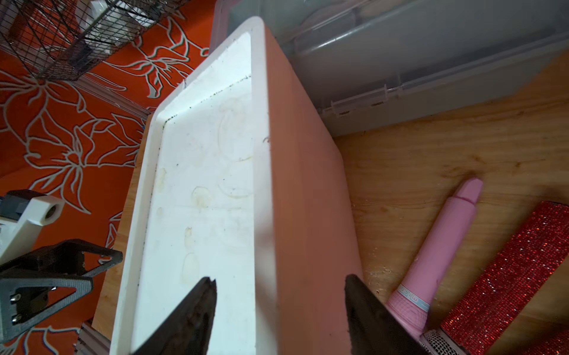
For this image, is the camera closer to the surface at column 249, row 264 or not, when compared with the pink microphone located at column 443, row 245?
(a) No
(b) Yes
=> b
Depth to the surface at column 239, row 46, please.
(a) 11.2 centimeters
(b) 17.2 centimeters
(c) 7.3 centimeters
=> b
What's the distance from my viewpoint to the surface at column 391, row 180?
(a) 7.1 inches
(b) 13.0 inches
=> b
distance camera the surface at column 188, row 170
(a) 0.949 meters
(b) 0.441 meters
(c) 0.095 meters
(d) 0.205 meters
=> d
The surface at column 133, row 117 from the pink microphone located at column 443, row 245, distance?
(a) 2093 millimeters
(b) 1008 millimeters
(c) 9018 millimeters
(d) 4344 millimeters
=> b
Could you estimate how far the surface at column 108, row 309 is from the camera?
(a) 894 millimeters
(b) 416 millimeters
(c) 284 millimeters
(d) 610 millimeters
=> d
